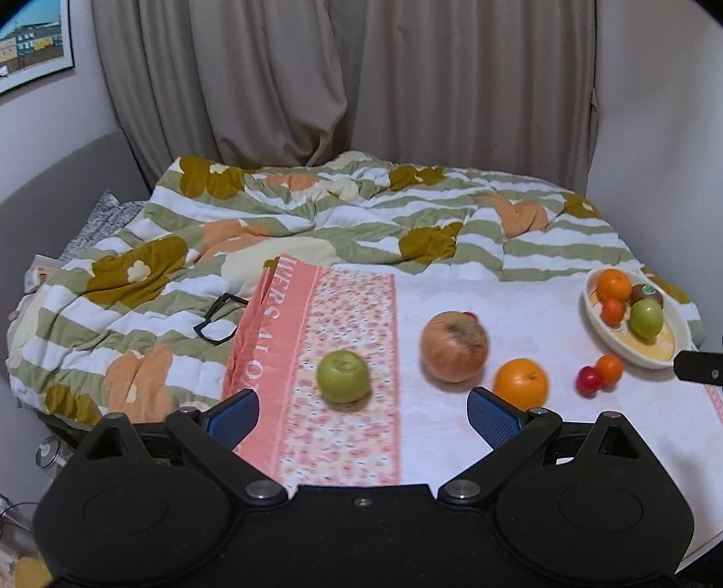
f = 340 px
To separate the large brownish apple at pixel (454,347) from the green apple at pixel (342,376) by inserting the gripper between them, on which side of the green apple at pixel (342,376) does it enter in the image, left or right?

right

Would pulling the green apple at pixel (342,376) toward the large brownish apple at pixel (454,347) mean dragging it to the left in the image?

no

